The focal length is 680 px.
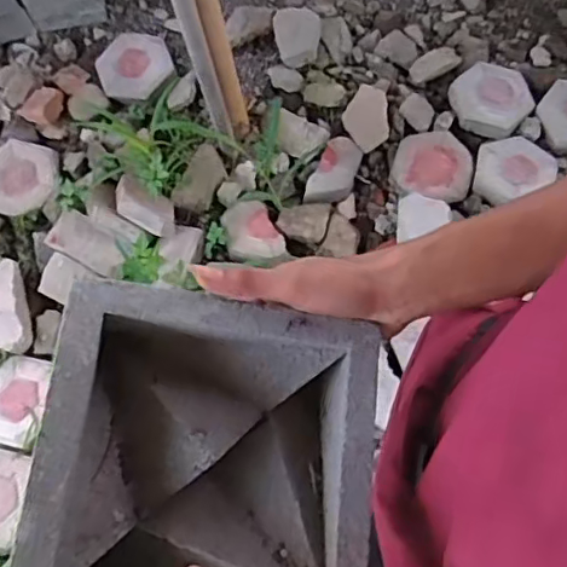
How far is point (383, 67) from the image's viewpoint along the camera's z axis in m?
1.84

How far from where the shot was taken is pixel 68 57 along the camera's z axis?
191.8cm

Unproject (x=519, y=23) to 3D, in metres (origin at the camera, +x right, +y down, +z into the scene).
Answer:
(0.694, -0.765, 1.920)

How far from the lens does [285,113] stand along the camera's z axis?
1.76 metres

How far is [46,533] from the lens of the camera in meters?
0.38

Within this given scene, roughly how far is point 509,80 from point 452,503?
163.9cm

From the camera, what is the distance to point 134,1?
195.7 centimetres

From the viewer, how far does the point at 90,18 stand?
75.67 inches

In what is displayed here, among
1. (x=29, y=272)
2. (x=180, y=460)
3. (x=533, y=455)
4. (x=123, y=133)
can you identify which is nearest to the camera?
(x=533, y=455)

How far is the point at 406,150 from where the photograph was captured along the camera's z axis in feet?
5.67

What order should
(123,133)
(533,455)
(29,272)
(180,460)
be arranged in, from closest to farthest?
(533,455) < (180,460) < (123,133) < (29,272)

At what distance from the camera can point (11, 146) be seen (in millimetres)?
1761

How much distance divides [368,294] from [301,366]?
67 mm

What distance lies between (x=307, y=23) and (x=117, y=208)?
74.1 centimetres

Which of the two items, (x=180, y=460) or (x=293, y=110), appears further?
(x=293, y=110)

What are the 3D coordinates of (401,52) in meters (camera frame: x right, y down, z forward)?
(0.333, -0.650, 1.855)

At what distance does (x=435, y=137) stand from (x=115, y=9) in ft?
3.27

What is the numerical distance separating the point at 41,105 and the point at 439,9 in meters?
1.15

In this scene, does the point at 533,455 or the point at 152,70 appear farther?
the point at 152,70

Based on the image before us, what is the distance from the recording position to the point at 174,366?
0.45 m

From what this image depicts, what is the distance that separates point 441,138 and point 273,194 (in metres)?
0.47

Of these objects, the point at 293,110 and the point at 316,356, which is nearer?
the point at 316,356

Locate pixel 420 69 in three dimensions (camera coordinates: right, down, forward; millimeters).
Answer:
(377, -591, 1820)
